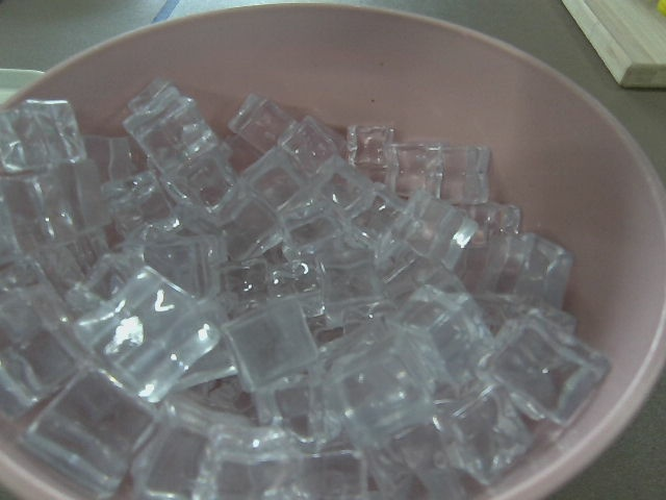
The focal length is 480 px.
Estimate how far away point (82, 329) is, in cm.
11.7
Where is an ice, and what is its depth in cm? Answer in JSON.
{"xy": [88, 432], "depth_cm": 10.7}
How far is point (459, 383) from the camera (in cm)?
12.6
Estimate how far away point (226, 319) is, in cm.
13.4
